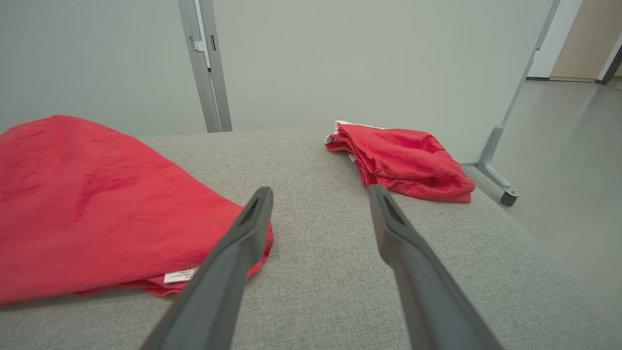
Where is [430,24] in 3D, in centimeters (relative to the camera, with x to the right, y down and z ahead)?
(32.7, -41.4, 65.7)

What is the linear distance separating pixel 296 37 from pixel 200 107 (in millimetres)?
332

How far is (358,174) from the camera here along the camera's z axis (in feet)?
1.119

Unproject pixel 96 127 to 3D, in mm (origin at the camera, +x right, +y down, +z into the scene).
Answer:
(-281, -61, 311)

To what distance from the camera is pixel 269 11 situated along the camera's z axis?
1.981ft

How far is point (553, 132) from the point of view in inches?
57.83

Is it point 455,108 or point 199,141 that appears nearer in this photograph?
point 199,141

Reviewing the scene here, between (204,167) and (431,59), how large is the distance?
2.315ft

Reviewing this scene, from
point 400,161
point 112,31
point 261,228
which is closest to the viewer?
point 261,228

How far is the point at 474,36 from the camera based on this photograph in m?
0.684

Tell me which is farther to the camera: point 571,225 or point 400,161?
point 571,225

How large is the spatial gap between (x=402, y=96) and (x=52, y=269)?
32.34 inches

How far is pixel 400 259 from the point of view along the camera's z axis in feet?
0.252

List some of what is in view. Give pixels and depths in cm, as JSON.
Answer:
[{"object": "smooth grey floor", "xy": [579, 170], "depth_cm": 112.9}, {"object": "slanted metal leg", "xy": [491, 147], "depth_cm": 89.2}, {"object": "beige wall", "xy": [574, 36], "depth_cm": 237.8}]

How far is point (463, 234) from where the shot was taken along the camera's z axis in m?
0.258

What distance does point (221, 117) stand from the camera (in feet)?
2.416

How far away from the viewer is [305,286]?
7.98 inches

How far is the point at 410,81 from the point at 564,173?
3.290 feet
